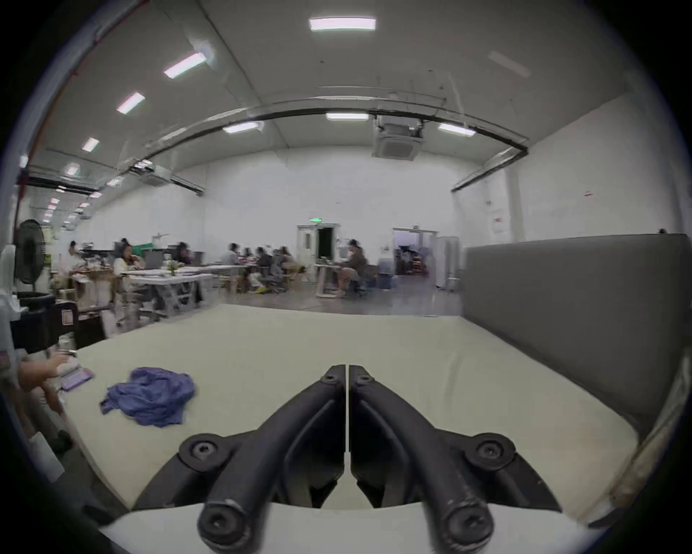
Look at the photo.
Depth reading at the point at column 428, row 253 (m)? Roughly is fine.
Answer: 7.6
I need to know: is the point at column 442, row 418 nearer the camera than the point at column 311, row 207 is? (yes/no)
Answer: yes
Estimate depth: the point at column 213, row 359. Use m. Roughly is fine.
Answer: 0.6
Which of the point at column 424, row 223 and the point at column 466, row 337 is the camera farther from?
Answer: point at column 424, row 223
So how far away from us is the point at column 183, row 234 in this picture (m)? Roughly is fine.
Answer: 7.2
how far apart the point at column 424, row 223 and the point at column 311, row 207
Use m. Roughly is fine.
Answer: 4.2
